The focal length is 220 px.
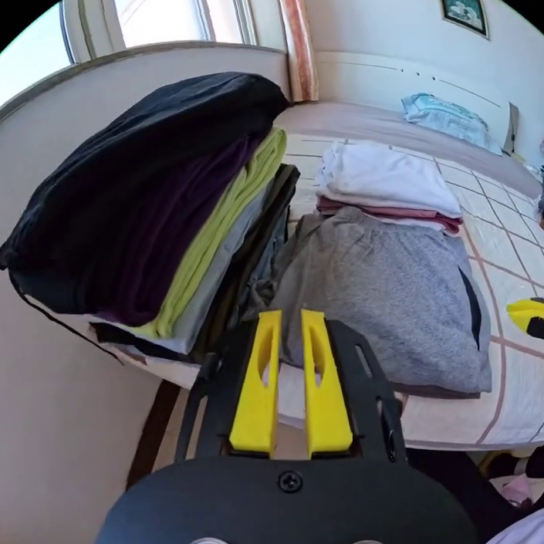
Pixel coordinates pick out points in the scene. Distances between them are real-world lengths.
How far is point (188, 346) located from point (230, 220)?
159 millimetres

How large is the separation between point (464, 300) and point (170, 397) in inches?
46.71

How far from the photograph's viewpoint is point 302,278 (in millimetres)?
373

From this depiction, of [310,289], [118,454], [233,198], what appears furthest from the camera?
[118,454]

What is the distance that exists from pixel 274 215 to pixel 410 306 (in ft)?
0.927

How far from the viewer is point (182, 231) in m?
0.200

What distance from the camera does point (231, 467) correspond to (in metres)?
0.041

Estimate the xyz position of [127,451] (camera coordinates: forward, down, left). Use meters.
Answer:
(0.601, 0.730, 0.655)

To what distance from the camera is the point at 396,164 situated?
49.9 centimetres

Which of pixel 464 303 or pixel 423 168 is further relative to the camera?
pixel 423 168

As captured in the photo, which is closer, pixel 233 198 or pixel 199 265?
pixel 199 265

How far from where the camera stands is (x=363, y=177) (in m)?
0.467

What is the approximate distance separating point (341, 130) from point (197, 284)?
134.6cm

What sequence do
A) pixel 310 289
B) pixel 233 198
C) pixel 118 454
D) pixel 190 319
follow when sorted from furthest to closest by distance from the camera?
pixel 118 454, pixel 310 289, pixel 233 198, pixel 190 319

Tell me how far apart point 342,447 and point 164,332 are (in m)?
0.177

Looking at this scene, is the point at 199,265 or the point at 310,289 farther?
the point at 310,289

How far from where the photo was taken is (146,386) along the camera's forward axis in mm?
760

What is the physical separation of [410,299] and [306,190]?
0.439 meters

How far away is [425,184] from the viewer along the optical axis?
43.4 centimetres

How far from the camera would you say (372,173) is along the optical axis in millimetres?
475

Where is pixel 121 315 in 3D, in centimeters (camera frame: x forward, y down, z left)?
(15.5, 3.0, 12.7)

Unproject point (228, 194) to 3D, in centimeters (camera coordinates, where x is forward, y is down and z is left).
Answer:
(26.2, -9.7, 5.3)

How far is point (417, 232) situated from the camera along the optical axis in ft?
1.412
